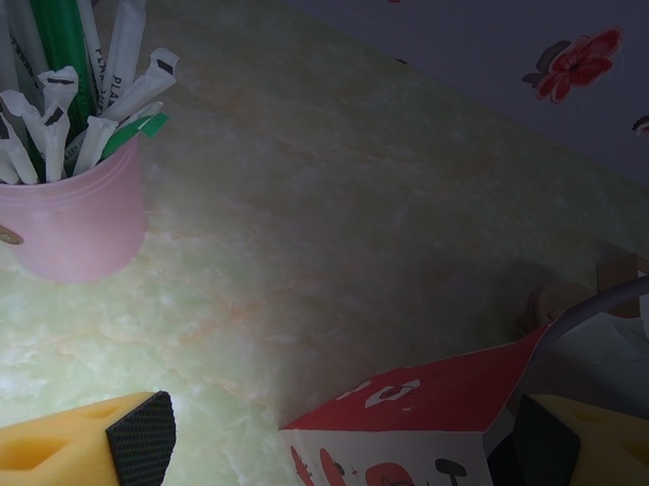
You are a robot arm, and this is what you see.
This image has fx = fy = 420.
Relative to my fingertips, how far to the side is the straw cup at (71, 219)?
Left 16.8 cm
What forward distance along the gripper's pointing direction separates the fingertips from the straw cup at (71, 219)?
Around 16.2 cm
